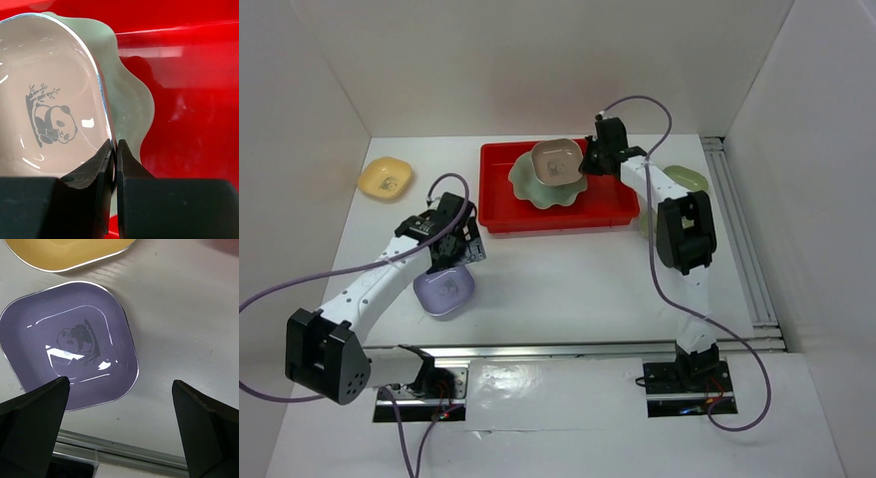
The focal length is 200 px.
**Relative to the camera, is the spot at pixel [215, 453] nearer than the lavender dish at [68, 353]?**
Yes.

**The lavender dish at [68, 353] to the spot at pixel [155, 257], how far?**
0.155 meters.

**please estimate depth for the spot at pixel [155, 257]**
0.214 meters.

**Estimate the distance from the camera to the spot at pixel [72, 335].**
0.248 meters.

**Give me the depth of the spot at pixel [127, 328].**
0.216 meters.

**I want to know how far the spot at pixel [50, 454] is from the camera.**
0.119 meters.

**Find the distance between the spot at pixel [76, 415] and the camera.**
0.294 meters.

